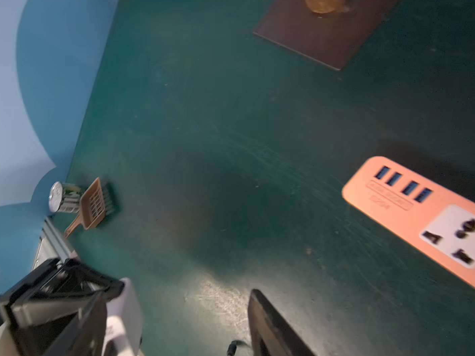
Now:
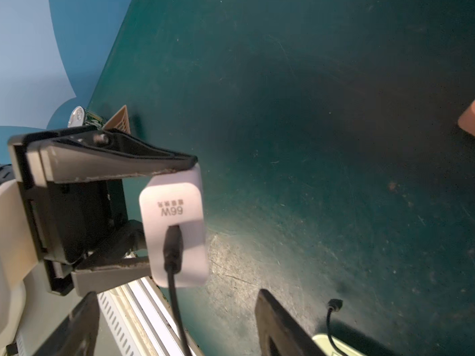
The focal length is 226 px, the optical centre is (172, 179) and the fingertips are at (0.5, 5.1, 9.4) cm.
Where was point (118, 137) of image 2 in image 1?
[74, 271]
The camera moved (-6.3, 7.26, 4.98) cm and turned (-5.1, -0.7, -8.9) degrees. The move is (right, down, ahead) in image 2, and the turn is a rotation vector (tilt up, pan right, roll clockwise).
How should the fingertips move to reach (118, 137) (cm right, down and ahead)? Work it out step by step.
In image 1: (74, 271)
Lens distortion: small, but non-square pixels can throw off triangulation
Depth by eye: about 16.7 cm
Right of the camera: about -4.0 cm
Down from the camera: about -2.9 cm
From the fingertips = (right, down, depth) - fingertips = (-4.0, -2.9, 16.7) - (0.5, 5.1, 9.4) = (-4.5, -8.0, 7.3) cm
Is that point where the fingertips would close? no
